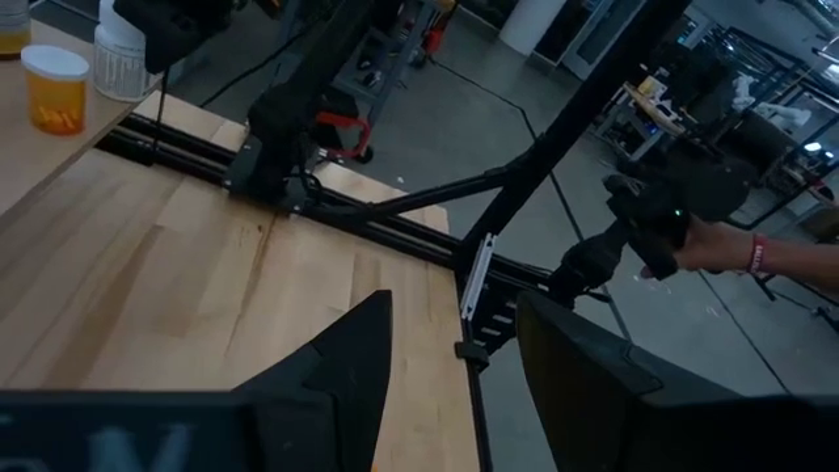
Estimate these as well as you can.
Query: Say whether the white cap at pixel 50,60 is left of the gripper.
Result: yes
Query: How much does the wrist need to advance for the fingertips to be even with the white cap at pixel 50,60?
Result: Close to 29.4 cm.
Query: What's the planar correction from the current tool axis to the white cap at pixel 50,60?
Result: Move 33.0 cm left and 7.7 cm up.
